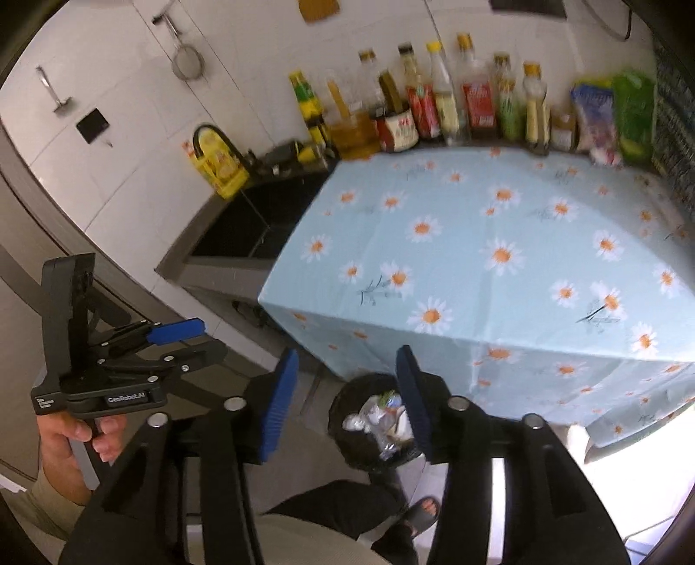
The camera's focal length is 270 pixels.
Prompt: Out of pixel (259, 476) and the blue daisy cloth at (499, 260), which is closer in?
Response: Between pixel (259, 476) and the blue daisy cloth at (499, 260), the one more in the foreground is the blue daisy cloth at (499, 260).

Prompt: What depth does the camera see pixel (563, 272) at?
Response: Pixel (563, 272) has a depth from the camera of 25.9cm.

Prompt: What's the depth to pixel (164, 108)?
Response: Seen from the camera, pixel (164, 108) lies at a depth of 57.2cm.

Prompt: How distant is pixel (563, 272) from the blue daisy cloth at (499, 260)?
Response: The vector from the blue daisy cloth at (499, 260) to pixel (563, 272) has a length of 9.4cm.

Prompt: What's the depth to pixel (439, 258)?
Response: The range from the camera to pixel (439, 258) is 35.3cm.

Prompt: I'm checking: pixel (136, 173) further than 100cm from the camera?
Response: no

